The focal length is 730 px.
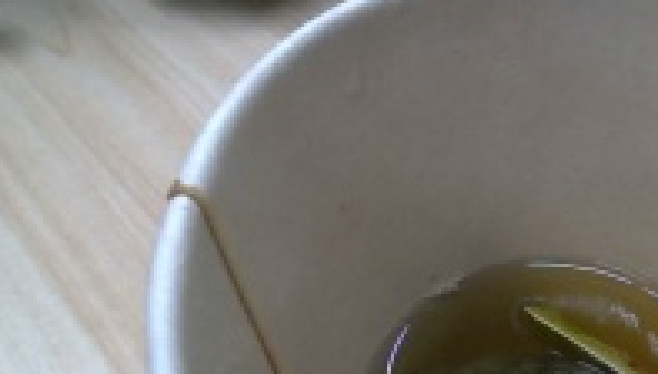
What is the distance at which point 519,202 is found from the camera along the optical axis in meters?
0.12

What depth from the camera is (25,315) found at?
17.8 cm

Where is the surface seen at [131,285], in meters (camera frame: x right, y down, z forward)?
(-0.044, 0.023, 0.178)

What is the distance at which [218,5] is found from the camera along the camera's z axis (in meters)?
0.26

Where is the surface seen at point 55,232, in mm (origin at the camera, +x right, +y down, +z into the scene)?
(-66, 12, 197)

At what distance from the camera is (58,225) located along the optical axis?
0.20 meters

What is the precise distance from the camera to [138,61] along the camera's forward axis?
24.7 cm

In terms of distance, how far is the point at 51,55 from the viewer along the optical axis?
0.853ft

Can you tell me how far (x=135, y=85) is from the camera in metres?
0.24

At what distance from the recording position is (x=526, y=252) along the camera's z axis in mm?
129

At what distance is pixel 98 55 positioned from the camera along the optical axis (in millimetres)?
255

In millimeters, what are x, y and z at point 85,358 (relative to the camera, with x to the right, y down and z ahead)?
(-51, 37, 165)
